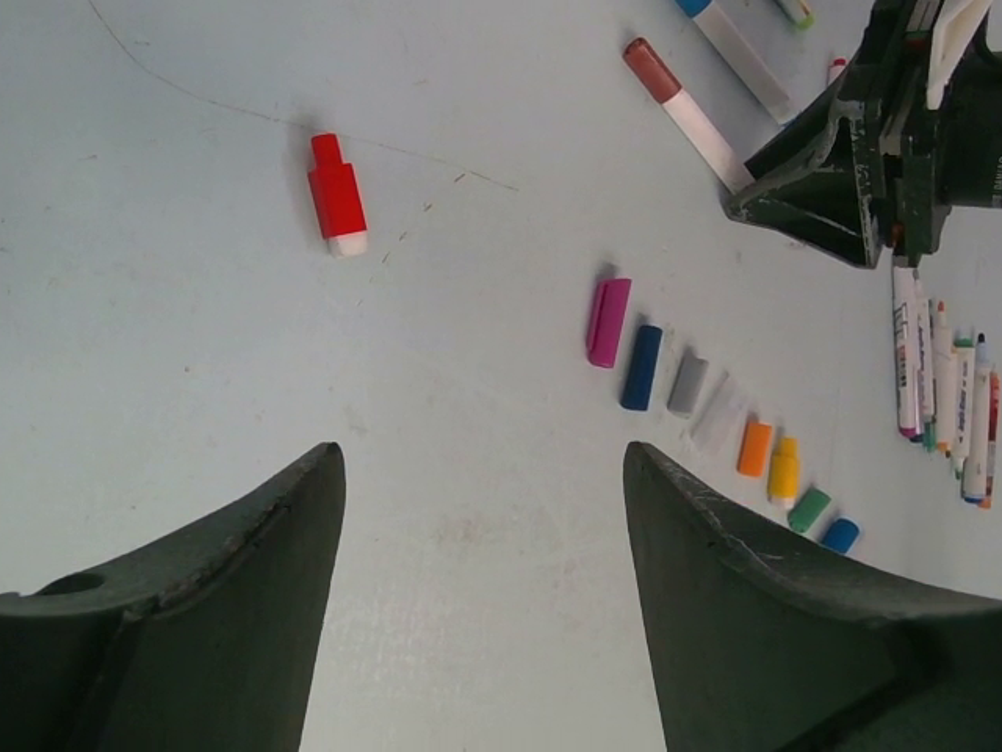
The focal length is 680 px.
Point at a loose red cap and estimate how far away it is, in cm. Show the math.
Position in the image: (332, 193)
Endpoints: (322, 133), (349, 254)
Size in pixels = √((349 − 322)² + (254 − 133)²) = 124 px
Real size ≈ 4.1 cm
Depth = focal length × real size / size in pixels = 680 × 4.1 / 124 = 22.5 cm
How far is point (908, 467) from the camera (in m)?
0.497
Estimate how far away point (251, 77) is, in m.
0.219
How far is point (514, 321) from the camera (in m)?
0.285
